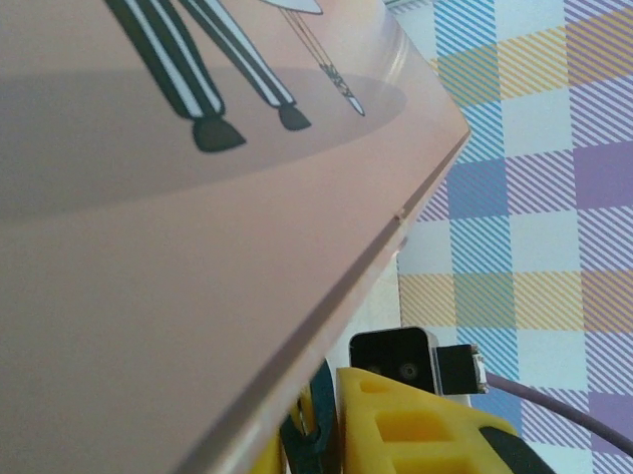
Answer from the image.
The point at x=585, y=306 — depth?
Maybe 56.7 cm.
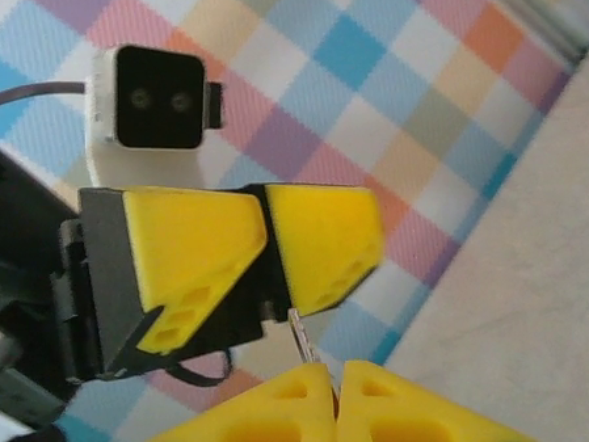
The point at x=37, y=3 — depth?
Maybe 68.9 cm.
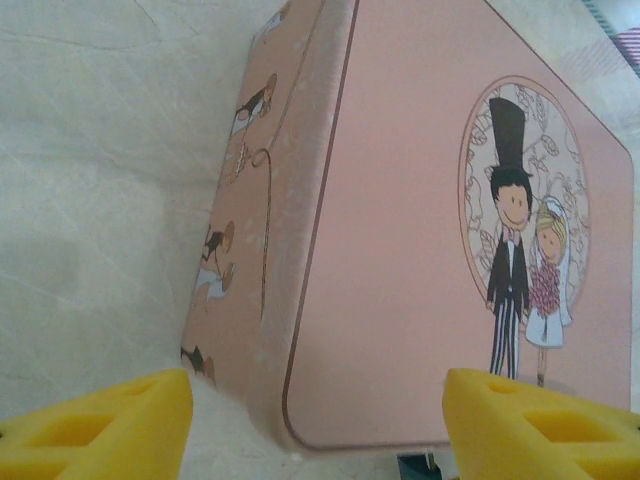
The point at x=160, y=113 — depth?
Maybe 16.7 cm.
